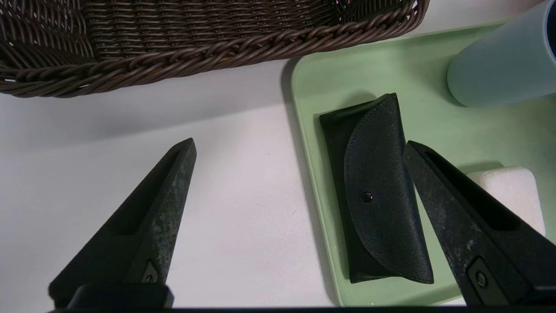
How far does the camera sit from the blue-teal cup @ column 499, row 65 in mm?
234 millimetres
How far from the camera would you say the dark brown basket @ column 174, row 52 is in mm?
169 millimetres
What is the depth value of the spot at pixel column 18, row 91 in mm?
155 millimetres
